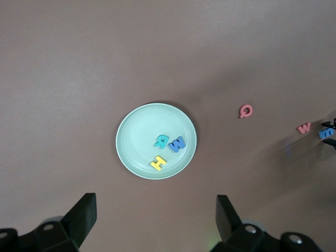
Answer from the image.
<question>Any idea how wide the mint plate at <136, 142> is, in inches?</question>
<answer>7.9 inches.</answer>
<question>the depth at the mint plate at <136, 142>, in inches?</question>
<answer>20.4 inches.</answer>
